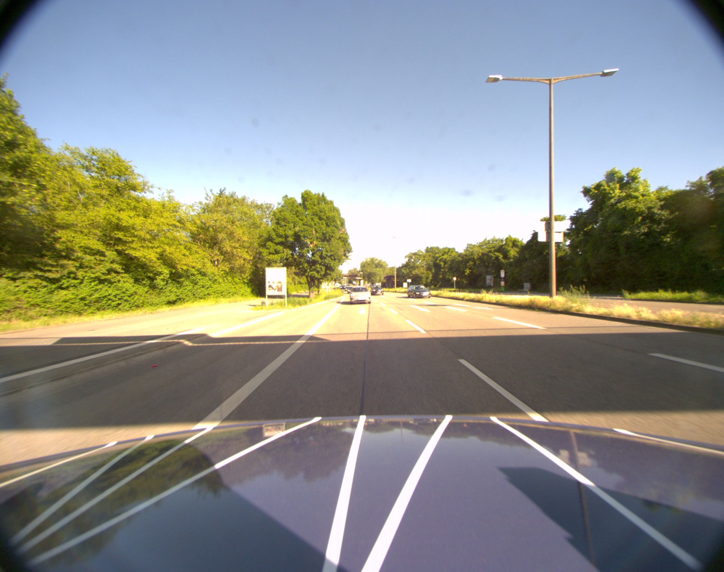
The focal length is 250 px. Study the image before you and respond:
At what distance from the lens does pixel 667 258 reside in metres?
23.3

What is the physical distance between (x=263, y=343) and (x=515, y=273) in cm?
4731

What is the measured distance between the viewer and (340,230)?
27.9 m

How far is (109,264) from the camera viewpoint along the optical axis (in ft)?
41.7

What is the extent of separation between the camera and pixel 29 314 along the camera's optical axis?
9854 mm

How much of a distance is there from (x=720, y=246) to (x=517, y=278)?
24.2m

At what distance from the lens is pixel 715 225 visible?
21.4m

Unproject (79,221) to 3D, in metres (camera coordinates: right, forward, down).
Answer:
(-13.95, 12.49, -3.29)

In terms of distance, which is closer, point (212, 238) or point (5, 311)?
point (5, 311)

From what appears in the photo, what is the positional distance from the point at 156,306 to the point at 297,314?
28.7ft

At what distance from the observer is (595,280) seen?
31.0 m

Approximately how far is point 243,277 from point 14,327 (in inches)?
796

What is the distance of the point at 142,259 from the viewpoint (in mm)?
13865

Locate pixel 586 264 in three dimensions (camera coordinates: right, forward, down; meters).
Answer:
(26.50, 30.21, -2.90)

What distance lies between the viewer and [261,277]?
33.0 metres

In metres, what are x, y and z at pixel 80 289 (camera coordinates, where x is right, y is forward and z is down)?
(-13.02, 11.70, 0.04)

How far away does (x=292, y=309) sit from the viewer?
1778cm

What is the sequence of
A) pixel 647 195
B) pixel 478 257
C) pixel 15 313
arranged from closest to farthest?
pixel 15 313 < pixel 647 195 < pixel 478 257

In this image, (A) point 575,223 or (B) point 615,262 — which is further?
(A) point 575,223

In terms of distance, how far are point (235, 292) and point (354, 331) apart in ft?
69.6

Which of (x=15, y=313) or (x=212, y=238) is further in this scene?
(x=212, y=238)

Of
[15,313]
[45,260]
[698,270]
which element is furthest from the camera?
[698,270]

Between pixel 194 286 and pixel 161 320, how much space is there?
7217 millimetres
